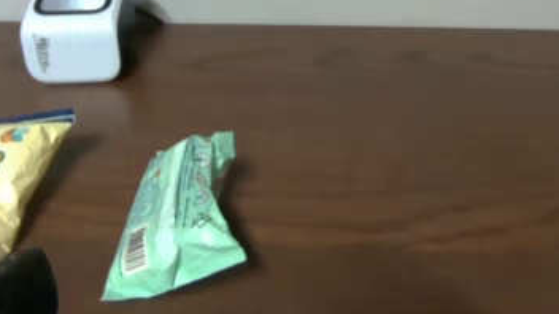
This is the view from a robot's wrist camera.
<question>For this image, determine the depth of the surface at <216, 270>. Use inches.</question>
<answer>11.3 inches</answer>
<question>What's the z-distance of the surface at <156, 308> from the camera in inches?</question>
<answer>11.7 inches</answer>
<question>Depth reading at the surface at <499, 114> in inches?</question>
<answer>17.4 inches</answer>
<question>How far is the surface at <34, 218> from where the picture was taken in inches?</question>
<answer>14.1 inches</answer>
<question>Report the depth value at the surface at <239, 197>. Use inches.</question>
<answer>14.5 inches</answer>
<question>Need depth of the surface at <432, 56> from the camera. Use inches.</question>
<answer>20.9 inches</answer>
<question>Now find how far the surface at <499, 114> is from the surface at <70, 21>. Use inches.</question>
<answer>15.5 inches</answer>
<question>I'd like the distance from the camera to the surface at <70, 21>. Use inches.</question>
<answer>18.5 inches</answer>
